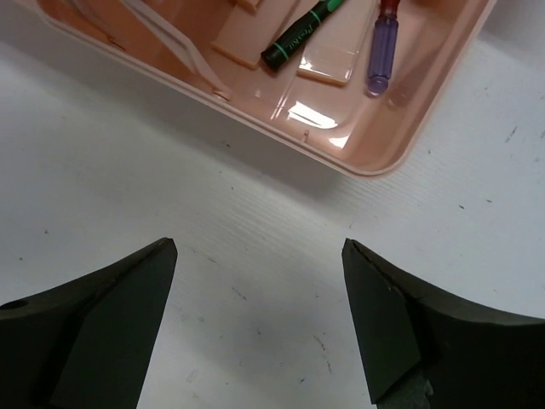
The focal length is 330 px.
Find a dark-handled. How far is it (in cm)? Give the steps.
Location: (299, 34)
Edge pixels: (294, 22), (309, 38)
Apparent span = √((309 - 294)² + (38 - 22)²) = 22 px
True span ≈ 1.6 cm
Distance = focal length · true span / apparent span = 330 · 1.6 / 22 = 24.0 cm
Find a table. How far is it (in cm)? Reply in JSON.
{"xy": [260, 246], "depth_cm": 27.9}
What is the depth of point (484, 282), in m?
0.269
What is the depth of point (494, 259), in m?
0.268
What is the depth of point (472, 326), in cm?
5.6
